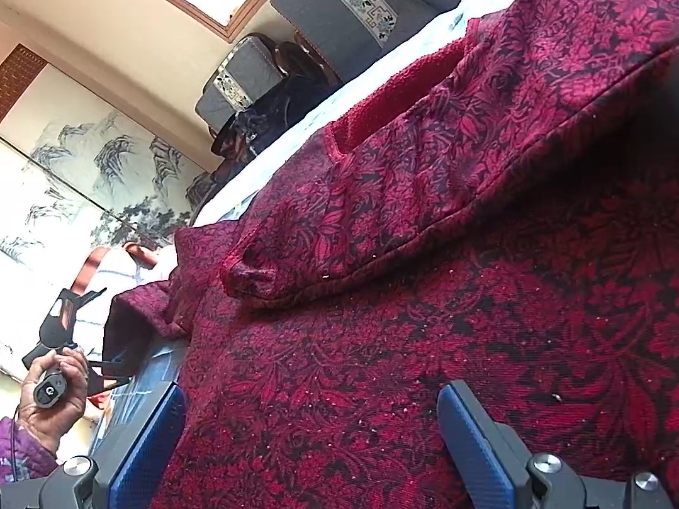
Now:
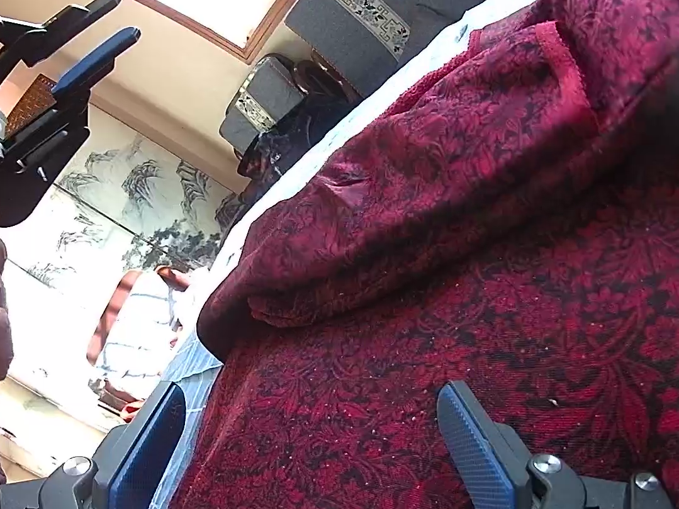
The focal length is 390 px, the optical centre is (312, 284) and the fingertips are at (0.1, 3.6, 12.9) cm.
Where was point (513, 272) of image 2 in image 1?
[512, 260]
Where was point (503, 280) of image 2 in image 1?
[501, 268]
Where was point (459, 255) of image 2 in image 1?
[452, 240]
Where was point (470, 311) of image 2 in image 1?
[466, 299]
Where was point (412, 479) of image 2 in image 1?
[404, 474]
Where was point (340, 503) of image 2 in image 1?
[325, 497]
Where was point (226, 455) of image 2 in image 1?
[197, 441]
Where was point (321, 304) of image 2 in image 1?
[303, 287]
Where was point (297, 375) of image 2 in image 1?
[275, 360]
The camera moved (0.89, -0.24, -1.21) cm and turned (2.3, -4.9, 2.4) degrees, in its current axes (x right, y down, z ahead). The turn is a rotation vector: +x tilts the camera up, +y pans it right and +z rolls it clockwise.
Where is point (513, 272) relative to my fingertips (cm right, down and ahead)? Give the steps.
Match in image 1: (512, 260)
Lens distortion: large, but it mostly cancels out here
Corrected for the turn = (512, 260) rotated by (-2.3, 4.9, -2.4) degrees = (555, 265)
Shift in x = 555 - 513 = 42 px
Pixels from centre = 555 - 312 = 243 px
Depth = (focal length * move right - pixels from centre * move ahead) / shift = (390 * 0.89 - 243 * (-1.21)) / 42 = (347.1 - (-294.03)) / 42 = 641.13 / 42 = 15.3 cm
Right of the camera ≈ 8.7 cm
Down from the camera ≈ -0.5 cm
Offset = (right, down, depth) - fingertips = (8.7, -0.5, 15.3) - (0.1, 3.6, 12.9) = (8.6, -4.1, 2.4) cm
If I closed now, would that point be between the fingertips? no
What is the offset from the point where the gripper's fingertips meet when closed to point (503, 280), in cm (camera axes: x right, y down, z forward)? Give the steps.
Match in image 1: (501, 268)
Lens distortion: large, but it mostly cancels out here
Corrected for the turn = (501, 268) rotated by (-2.3, 4.9, -2.4) degrees = (543, 274)
Shift in x = 543 - 503 = 40 px
Pixels from centre = 543 - 312 = 231 px
Depth = (focal length * move right - pixels from centre * move ahead) / shift = (390 * 0.89 - 231 * (-1.21)) / 40 = (347.1 - (-279.51)) / 40 = 626.61 / 40 = 15.7 cm
Right of the camera ≈ 8.4 cm
Down from the camera ≈ -0.2 cm
Offset = (right, down, depth) - fingertips = (8.4, -0.2, 15.7) - (0.1, 3.6, 12.9) = (8.3, -3.8, 2.8) cm
If I closed now, would that point be between the fingertips? no
